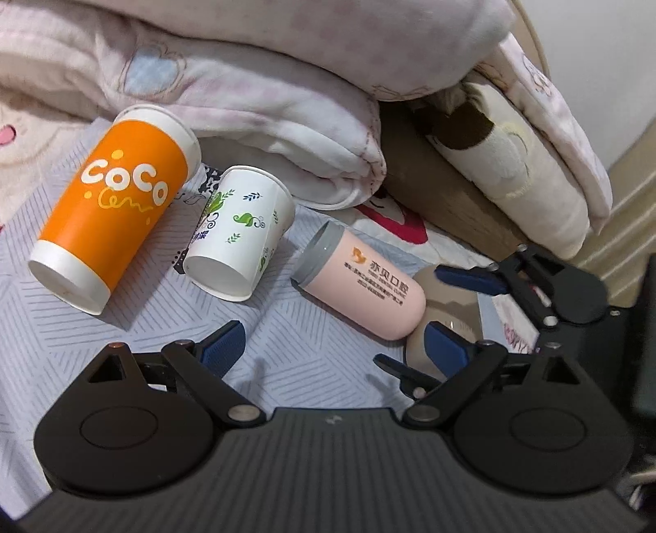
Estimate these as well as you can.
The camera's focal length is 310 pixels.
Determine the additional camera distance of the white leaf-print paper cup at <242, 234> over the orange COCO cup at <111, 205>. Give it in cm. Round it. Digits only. 5
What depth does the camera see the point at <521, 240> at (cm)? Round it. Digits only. 54
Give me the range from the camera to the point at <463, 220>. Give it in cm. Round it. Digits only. 48
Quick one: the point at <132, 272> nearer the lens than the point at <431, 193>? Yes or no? yes
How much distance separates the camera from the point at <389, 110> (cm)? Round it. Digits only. 44
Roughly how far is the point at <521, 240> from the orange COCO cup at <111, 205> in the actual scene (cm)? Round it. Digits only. 65
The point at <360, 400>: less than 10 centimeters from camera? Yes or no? no
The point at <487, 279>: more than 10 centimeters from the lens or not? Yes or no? yes
